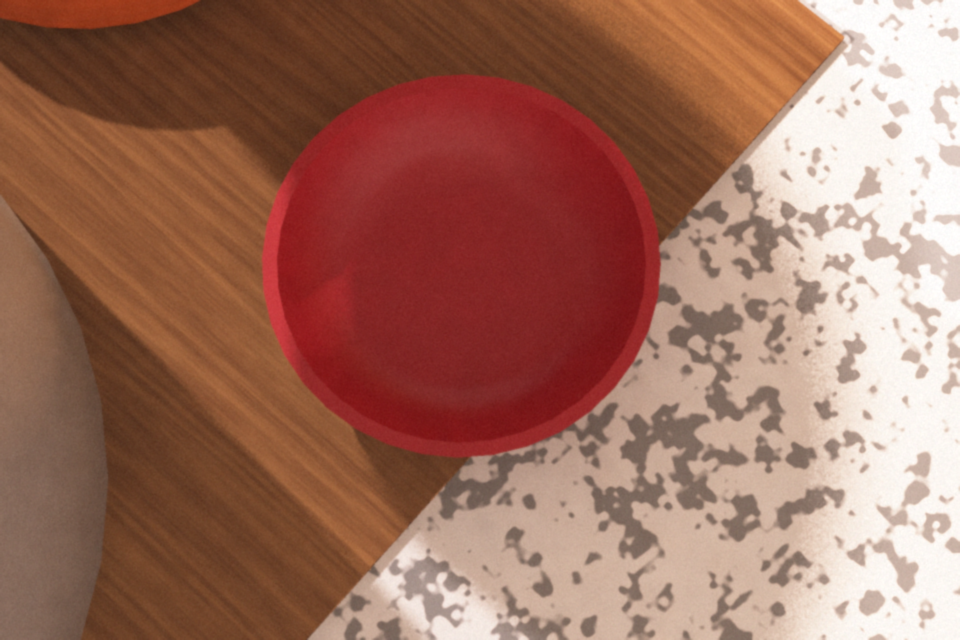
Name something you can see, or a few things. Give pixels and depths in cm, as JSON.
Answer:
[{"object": "bowl", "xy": [461, 265], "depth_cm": 37.7}]

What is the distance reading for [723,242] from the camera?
1.262 feet

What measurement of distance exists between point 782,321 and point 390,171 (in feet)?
0.292

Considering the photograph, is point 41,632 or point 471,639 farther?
point 471,639

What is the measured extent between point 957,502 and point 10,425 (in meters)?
0.194

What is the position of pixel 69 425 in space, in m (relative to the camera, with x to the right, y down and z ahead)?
(-0.077, 0.020, 0.334)

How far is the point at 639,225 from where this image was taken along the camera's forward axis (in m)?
0.364

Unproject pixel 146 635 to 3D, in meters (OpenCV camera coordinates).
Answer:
(-0.067, 0.064, 0.362)

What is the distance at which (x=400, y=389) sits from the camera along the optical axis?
1.208 feet

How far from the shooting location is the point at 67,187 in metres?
0.386

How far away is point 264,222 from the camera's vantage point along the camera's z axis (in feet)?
1.260

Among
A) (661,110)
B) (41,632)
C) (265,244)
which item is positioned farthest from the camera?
(661,110)

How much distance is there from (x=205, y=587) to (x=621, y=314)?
0.101 meters

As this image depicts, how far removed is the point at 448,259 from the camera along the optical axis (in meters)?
0.378

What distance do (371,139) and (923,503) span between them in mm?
137

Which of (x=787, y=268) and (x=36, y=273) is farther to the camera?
(x=787, y=268)

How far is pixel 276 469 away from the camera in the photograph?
371 millimetres

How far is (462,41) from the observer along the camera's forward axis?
1.293ft
